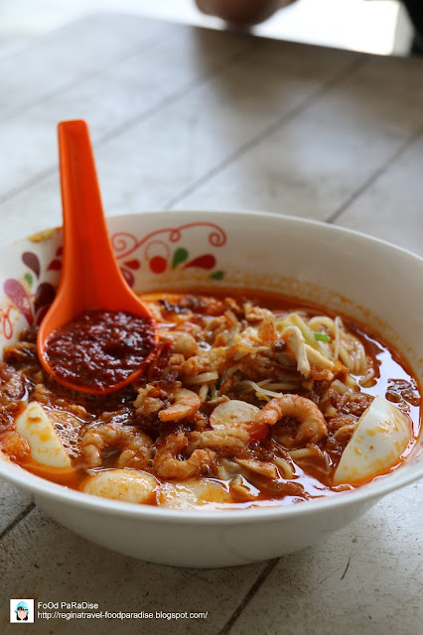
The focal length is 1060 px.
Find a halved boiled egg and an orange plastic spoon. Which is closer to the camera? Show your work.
Halved boiled egg: pixel (374, 444), depth: about 39.9 cm
Orange plastic spoon: pixel (86, 257), depth: about 47.6 cm
Depths: 39.9 < 47.6
Answer: halved boiled egg
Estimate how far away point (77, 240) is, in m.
0.473
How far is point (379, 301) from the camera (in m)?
0.467
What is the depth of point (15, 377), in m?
0.435
